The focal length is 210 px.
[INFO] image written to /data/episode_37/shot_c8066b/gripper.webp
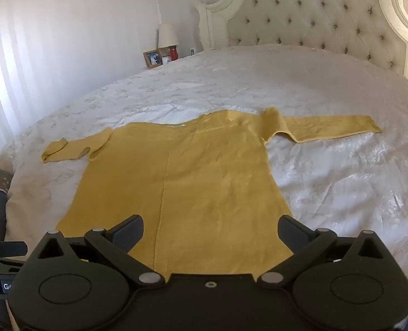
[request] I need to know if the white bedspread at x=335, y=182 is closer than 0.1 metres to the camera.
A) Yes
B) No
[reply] B
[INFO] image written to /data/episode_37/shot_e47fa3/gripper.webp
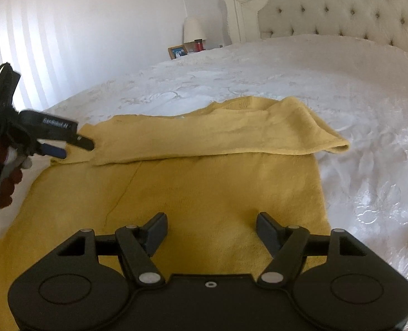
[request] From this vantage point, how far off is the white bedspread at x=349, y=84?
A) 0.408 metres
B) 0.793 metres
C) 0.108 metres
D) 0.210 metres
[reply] A
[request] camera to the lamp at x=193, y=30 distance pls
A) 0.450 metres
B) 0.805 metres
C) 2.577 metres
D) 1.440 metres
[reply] D
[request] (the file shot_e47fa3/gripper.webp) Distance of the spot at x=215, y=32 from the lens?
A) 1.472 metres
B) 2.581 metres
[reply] A
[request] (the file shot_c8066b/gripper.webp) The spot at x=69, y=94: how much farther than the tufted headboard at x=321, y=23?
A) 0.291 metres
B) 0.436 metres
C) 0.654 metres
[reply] B
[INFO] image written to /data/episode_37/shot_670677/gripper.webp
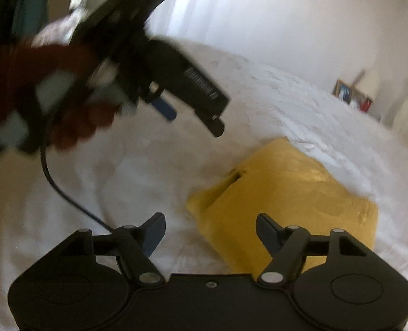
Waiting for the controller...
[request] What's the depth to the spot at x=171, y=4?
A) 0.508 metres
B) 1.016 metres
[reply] B
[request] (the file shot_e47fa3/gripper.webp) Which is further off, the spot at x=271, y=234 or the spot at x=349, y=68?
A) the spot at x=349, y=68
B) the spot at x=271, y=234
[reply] A
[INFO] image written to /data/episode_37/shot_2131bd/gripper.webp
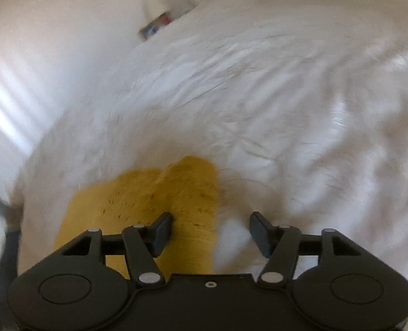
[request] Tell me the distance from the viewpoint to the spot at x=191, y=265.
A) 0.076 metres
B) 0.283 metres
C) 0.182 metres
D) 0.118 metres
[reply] D
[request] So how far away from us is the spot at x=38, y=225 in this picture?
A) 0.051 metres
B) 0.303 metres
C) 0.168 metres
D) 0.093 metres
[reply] B
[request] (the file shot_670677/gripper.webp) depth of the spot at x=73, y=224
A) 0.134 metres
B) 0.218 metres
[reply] A
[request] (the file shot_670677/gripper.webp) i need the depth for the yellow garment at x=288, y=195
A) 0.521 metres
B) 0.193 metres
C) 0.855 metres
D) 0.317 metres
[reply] B
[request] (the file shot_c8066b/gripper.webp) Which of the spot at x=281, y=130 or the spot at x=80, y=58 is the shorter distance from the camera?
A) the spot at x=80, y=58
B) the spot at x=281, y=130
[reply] B
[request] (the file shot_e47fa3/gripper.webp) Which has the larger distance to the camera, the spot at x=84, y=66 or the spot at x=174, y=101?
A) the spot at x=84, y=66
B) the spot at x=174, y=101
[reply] A
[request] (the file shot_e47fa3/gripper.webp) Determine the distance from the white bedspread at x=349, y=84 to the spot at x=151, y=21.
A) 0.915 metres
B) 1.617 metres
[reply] B
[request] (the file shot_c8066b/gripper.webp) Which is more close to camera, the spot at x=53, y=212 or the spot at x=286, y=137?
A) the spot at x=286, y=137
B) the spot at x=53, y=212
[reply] B
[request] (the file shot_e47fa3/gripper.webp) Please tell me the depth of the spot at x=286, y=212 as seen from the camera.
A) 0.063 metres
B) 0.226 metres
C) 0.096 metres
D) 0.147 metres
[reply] D
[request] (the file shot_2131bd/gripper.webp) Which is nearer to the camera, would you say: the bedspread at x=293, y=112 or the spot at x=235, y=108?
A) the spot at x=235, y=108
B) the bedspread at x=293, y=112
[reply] B
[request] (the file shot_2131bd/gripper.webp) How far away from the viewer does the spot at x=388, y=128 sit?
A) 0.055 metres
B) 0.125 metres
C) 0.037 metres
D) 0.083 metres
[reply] B
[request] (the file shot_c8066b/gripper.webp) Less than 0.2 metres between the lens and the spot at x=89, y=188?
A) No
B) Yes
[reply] A
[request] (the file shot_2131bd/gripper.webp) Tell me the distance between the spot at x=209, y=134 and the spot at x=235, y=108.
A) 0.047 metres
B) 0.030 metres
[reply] A
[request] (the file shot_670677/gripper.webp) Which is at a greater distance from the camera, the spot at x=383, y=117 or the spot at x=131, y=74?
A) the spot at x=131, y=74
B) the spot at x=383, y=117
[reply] B
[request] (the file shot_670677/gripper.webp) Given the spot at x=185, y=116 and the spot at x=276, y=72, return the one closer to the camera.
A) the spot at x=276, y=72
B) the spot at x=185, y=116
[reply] B
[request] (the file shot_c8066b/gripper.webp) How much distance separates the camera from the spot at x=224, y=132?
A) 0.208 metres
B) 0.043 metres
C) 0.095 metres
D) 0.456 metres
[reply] D
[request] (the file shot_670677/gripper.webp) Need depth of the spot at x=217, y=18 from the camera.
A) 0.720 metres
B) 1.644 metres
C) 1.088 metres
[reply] C
